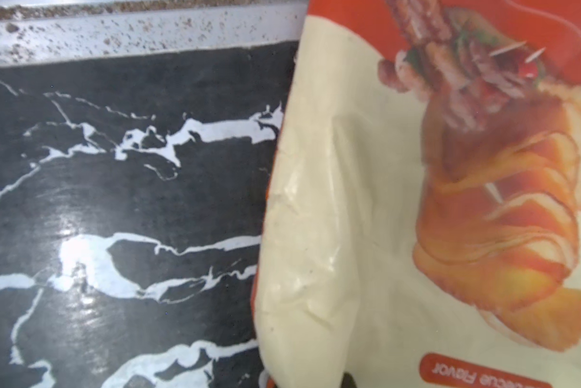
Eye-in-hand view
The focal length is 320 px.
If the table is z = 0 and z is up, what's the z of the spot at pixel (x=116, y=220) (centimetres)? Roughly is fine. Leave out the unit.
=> 0
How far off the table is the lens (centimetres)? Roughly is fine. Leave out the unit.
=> 11
